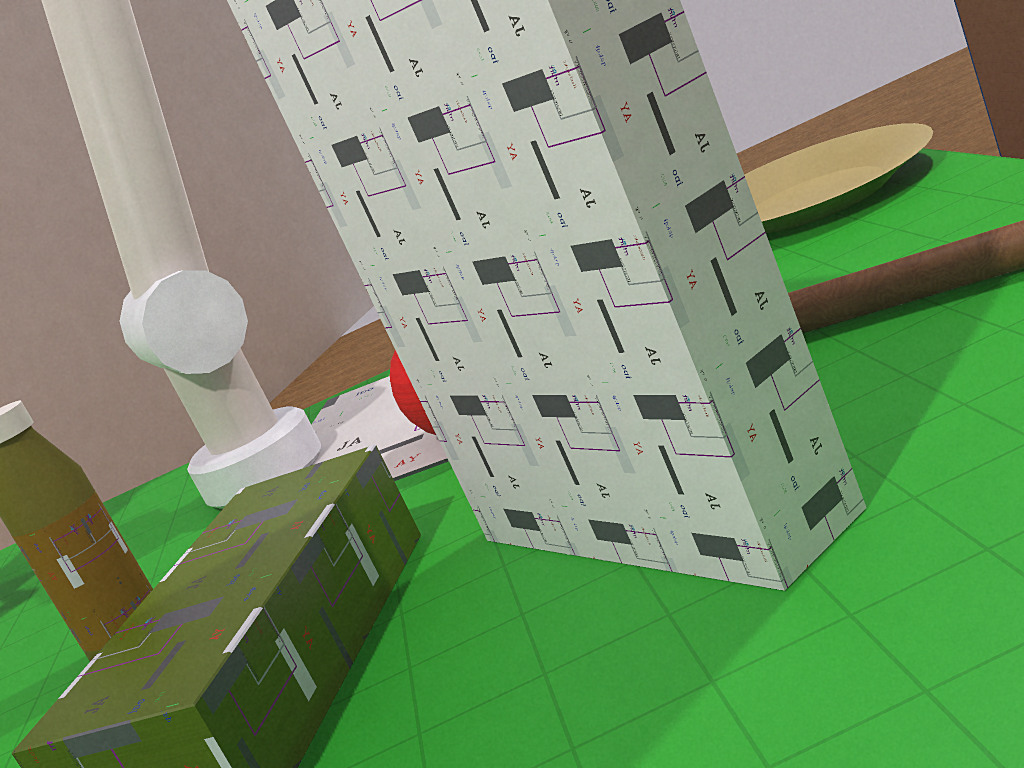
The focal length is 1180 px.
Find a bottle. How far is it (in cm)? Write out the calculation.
Position in the image: (66, 533)
Edge pixels: (21, 549), (100, 501)
Apparent size = √((100 − 21)² + (549 − 501)²) = 92 px
True size ≈ 4.7 cm
Depth = focal length × true size ÷ apparent size = 1180 × 4.7 ÷ 92 = 60.3 cm
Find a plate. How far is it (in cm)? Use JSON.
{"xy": [831, 174], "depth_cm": 97.7}
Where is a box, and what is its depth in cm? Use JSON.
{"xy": [241, 630], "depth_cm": 47.2}
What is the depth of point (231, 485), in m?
0.815
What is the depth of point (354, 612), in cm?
55.3
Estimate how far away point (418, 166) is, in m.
0.477
